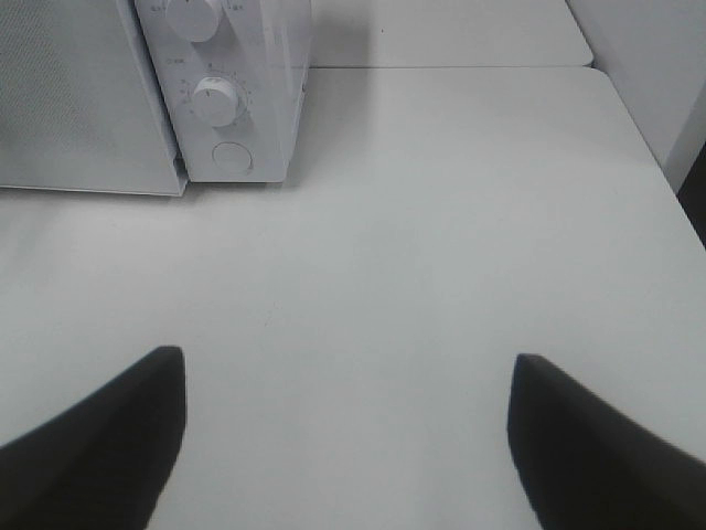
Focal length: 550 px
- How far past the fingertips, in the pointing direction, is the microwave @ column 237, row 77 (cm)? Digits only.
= 36.8
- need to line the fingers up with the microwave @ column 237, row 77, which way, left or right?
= left
